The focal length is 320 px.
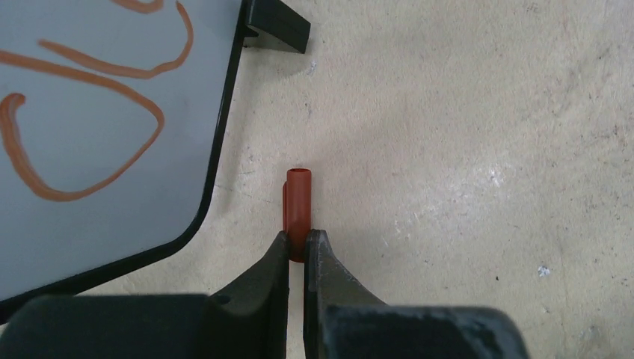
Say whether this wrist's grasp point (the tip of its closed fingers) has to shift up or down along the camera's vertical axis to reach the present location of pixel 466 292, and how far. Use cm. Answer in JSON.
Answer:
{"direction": "down", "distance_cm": 3.2}

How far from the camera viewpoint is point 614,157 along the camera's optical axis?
152mm

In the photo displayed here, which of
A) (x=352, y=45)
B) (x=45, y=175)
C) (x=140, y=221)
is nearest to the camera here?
(x=45, y=175)

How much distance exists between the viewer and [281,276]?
0.09 meters

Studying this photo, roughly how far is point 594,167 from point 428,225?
0.275 ft

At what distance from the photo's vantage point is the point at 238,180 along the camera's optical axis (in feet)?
0.50

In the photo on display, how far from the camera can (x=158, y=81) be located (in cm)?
9.4

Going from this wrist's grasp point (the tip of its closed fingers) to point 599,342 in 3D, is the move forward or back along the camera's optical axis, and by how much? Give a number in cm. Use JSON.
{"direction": "forward", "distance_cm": 1.9}

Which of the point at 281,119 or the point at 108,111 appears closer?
the point at 108,111

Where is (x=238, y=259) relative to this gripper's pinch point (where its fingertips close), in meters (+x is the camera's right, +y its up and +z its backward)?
(-0.034, -0.014, -0.011)

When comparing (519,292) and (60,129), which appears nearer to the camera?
(60,129)

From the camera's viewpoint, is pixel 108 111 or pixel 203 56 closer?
pixel 108 111

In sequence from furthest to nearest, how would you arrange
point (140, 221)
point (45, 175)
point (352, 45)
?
point (352, 45) > point (140, 221) > point (45, 175)

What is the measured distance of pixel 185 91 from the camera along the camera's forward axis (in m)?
0.10

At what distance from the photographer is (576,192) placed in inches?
6.09

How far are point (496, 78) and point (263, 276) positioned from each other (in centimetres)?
13.4

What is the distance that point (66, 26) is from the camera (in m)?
0.07

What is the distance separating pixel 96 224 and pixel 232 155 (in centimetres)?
7.2

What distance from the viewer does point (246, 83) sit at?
0.480 ft

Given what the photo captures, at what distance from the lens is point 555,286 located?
0.16 metres

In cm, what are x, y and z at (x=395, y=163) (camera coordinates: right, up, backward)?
(3.5, 0.9, -15.2)

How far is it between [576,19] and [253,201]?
0.555 feet

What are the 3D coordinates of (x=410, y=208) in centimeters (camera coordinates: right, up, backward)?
(4.3, -1.3, -15.6)

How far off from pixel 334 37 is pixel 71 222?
120 mm

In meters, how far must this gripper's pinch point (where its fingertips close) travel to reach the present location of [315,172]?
0.03

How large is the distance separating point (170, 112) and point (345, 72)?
0.08m

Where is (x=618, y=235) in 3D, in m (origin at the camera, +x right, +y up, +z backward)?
(0.148, -0.026, -0.158)
